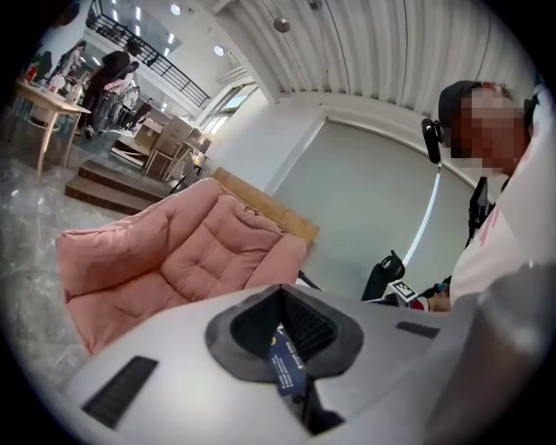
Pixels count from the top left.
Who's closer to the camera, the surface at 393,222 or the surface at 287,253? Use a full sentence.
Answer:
Checking the surface at 393,222 against the surface at 287,253, the one with less depth is the surface at 287,253.
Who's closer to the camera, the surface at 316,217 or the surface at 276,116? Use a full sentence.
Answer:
Checking the surface at 316,217 against the surface at 276,116, the one with less depth is the surface at 316,217.
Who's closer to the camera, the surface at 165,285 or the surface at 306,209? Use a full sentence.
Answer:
Checking the surface at 165,285 against the surface at 306,209, the one with less depth is the surface at 165,285.
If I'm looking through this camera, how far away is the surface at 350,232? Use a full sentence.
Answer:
The distance from the camera to the surface at 350,232 is 1.188 m.
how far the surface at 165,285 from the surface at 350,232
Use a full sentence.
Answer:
The vector from the surface at 165,285 to the surface at 350,232 has a length of 1.390 m.
